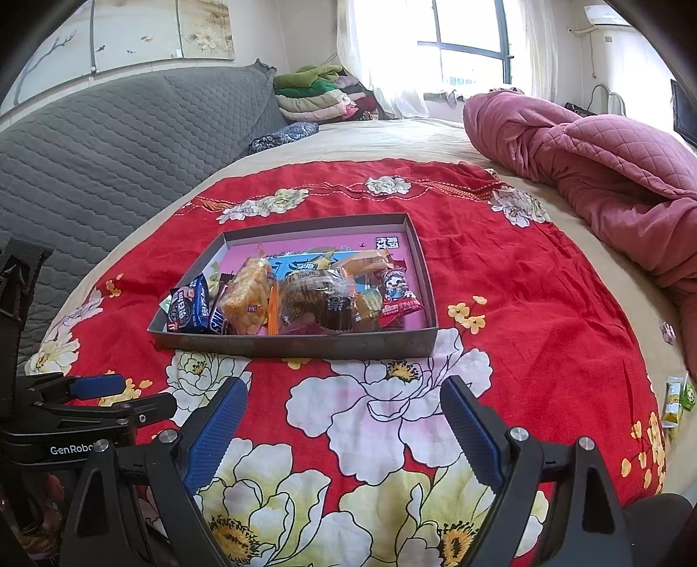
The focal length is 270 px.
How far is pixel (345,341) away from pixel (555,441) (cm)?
approx. 19.3 centimetres

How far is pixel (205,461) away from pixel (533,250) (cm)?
approx. 43.2 centimetres

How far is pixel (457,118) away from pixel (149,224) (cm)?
approx. 284.7 centimetres

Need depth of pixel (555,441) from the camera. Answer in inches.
approx. 5.4 inches

